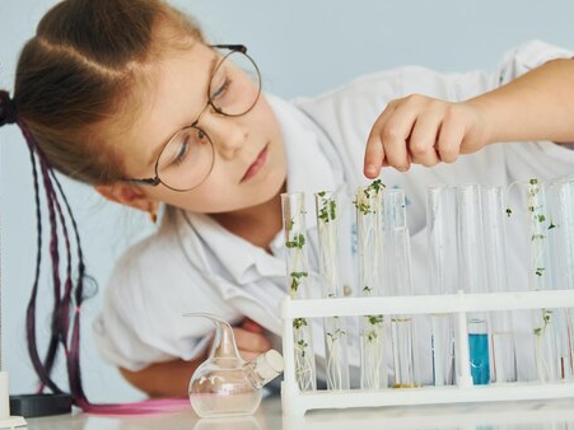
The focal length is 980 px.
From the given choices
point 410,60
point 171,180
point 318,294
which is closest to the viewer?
point 318,294

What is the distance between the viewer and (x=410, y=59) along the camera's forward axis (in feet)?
5.79

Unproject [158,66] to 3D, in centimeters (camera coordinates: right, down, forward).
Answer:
(-17, -20, 133)

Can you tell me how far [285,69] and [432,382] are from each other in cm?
101

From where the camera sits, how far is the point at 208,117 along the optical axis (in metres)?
1.30

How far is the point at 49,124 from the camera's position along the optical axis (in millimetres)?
1422

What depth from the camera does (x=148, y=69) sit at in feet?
4.37

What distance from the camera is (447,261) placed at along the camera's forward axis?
0.91 m

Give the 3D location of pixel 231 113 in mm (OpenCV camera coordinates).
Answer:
(-76, -138, 1336)

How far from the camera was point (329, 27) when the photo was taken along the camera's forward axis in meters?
1.79

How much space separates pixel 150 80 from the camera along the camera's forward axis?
4.35 feet

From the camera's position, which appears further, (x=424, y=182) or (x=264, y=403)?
(x=424, y=182)

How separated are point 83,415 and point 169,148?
15.6 inches

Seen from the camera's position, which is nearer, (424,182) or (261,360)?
(261,360)

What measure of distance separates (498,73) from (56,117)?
2.16 feet

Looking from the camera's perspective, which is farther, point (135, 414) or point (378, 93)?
point (378, 93)

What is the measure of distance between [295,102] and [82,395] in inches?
27.5

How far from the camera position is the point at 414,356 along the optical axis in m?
0.91

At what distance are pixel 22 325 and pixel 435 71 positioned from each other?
89cm

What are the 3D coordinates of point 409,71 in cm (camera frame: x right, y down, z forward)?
(20, -23, 156)

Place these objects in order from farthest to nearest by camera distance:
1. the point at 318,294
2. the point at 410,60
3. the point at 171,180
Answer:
the point at 410,60, the point at 171,180, the point at 318,294

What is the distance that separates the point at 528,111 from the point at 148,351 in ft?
2.32

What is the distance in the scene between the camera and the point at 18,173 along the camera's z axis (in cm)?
185
